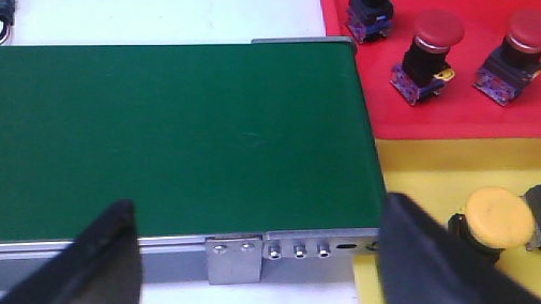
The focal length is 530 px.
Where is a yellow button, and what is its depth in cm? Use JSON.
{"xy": [500, 222], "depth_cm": 29.8}
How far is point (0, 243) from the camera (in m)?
0.292
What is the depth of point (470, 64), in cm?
47.5
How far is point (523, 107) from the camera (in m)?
0.446
